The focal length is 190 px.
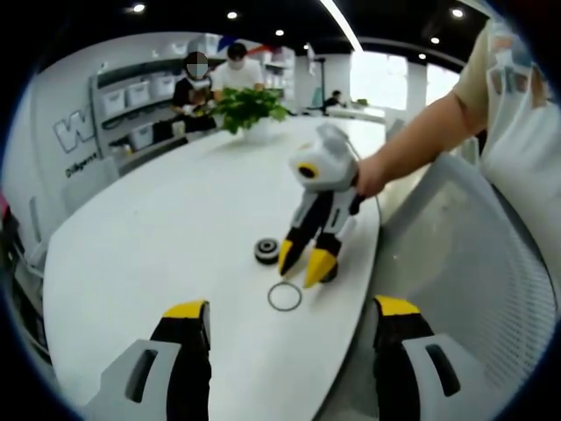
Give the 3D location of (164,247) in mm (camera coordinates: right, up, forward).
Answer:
(-241, -63, 308)

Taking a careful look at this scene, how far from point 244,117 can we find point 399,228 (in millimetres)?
756

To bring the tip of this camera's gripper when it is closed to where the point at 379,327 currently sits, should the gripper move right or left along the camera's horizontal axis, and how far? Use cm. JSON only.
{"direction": "right", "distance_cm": 4.4}

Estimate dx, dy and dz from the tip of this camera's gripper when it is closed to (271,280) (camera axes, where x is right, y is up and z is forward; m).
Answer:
(-0.025, -0.033, 0.139)

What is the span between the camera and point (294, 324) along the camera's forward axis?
0.20 meters

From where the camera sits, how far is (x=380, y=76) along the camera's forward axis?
3.30 meters

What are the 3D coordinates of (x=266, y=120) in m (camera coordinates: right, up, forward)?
(-0.097, 0.447, 0.795)

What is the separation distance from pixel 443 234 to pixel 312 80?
5125mm

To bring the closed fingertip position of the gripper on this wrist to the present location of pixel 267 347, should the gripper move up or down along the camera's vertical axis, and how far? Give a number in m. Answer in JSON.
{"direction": "down", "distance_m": 0.093}

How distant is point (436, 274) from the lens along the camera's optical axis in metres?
0.17

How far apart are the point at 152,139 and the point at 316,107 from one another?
1971 millimetres

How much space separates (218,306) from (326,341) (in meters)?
0.15

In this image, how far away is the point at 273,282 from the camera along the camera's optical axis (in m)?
0.25

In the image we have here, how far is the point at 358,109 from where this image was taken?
137.68 inches

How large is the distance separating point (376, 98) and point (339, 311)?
16.915 ft

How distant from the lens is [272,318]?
20.6 centimetres

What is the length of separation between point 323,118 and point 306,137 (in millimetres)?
846

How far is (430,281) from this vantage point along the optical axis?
17.2cm

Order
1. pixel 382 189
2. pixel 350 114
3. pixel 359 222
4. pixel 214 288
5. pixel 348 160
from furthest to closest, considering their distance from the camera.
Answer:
pixel 350 114
pixel 359 222
pixel 382 189
pixel 214 288
pixel 348 160

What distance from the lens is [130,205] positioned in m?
0.46

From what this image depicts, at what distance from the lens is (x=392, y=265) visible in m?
0.27

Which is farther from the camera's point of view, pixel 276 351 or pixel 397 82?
pixel 397 82

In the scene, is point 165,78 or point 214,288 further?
point 165,78

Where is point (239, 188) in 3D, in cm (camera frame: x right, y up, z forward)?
(-12.4, 7.3, 48.2)

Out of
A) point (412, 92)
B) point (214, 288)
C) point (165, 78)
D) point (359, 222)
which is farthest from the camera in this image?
point (412, 92)

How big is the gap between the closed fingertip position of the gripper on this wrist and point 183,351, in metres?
0.08

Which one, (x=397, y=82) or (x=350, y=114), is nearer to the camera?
(x=350, y=114)
